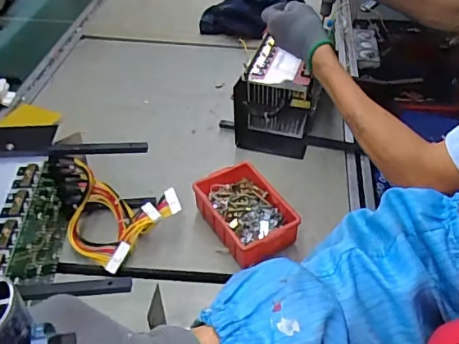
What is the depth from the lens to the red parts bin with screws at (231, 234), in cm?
69.8
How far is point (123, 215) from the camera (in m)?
0.620
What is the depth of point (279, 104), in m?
0.799
